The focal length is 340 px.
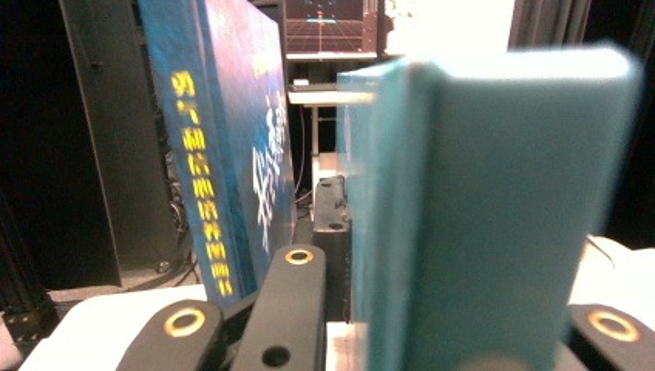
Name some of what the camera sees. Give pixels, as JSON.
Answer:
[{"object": "teal board", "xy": [481, 217]}]

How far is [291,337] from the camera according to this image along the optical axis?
58 mm

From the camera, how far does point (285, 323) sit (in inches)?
2.38

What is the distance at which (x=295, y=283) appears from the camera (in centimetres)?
7.1

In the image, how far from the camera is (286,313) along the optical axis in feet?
0.21

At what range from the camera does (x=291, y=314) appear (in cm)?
6.3

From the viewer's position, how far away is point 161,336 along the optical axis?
0.06 meters
